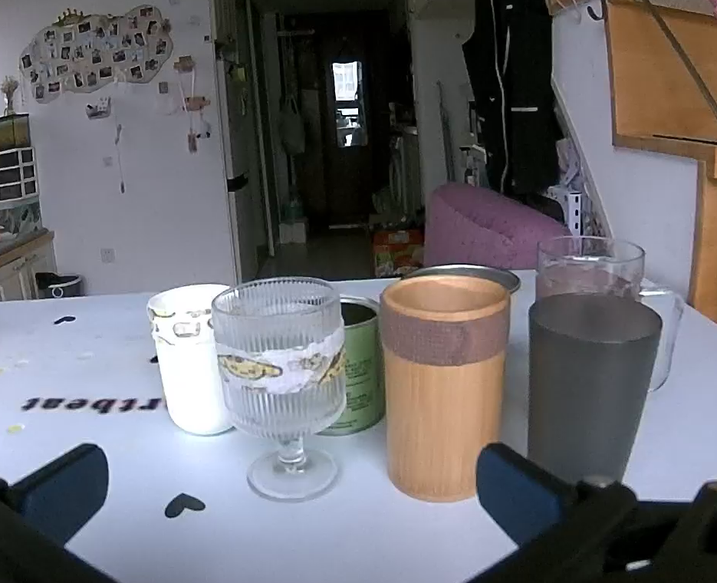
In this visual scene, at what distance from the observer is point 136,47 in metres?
2.59

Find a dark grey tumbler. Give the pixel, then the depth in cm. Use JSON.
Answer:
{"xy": [592, 381], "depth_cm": 25.4}

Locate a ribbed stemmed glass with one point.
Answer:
[285,381]

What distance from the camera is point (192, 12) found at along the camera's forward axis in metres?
2.56

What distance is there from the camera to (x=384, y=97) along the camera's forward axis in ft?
14.25

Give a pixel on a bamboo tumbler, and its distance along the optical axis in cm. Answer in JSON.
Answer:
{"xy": [442, 385], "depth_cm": 28.2}

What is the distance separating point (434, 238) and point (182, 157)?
1.77 metres

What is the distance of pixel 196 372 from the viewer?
0.36m

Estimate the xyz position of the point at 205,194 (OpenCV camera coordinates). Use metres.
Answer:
(-0.778, -0.501, 2.824)

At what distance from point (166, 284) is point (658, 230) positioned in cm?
268.3

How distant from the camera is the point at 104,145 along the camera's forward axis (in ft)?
8.90

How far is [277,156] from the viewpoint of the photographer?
165.28 inches

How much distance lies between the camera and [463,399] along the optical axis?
285mm

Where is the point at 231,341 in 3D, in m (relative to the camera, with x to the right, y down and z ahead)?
(-0.064, 0.025, 0.284)

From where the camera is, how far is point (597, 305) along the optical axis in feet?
0.94

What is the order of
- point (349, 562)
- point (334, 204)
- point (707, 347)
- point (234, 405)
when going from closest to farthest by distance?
1. point (349, 562)
2. point (234, 405)
3. point (707, 347)
4. point (334, 204)

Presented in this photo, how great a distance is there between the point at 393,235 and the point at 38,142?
2.01 meters

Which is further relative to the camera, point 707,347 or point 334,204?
point 334,204

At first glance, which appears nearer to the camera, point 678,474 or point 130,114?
point 678,474

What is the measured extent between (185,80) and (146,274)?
1.05 metres
